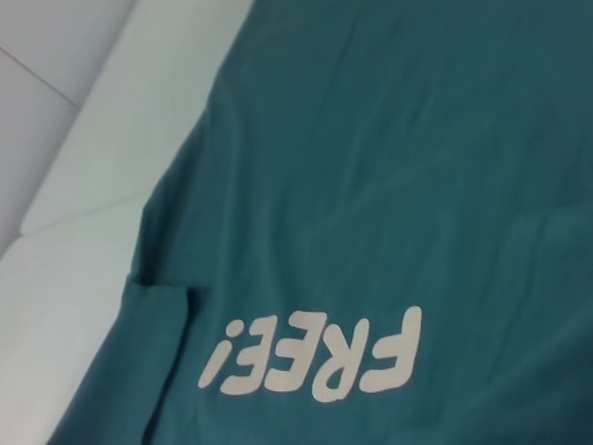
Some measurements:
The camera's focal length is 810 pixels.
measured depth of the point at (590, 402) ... 323 mm.
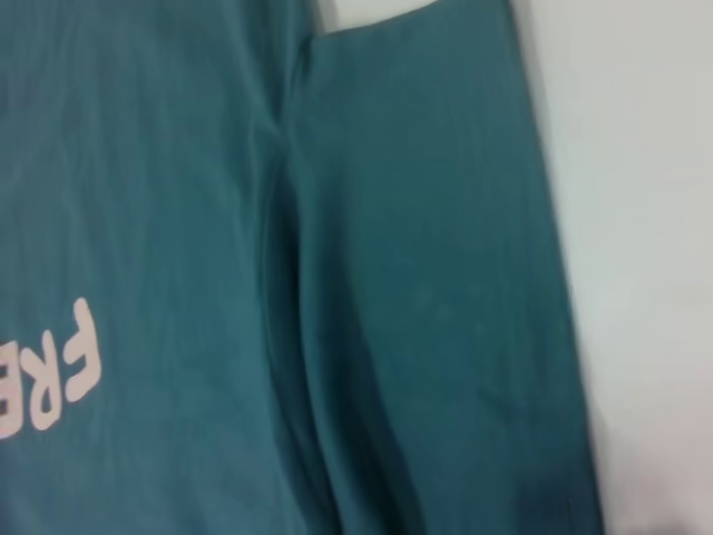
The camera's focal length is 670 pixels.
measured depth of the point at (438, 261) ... 223 mm.
